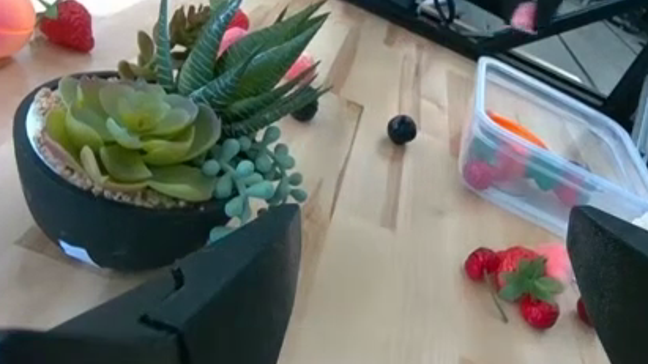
Input: Fingers closer to the green plant at column 131, row 133 or the strawberry at column 65, row 19?
Output: The green plant.
Input: State whether the dark pot at column 131, row 237 appears left or right of the gripper.
Output: Left.
Input: By how much should the gripper move forward to bring its tips level with the dark pot at column 131, row 237 in inches?
Output: 2.6 in.
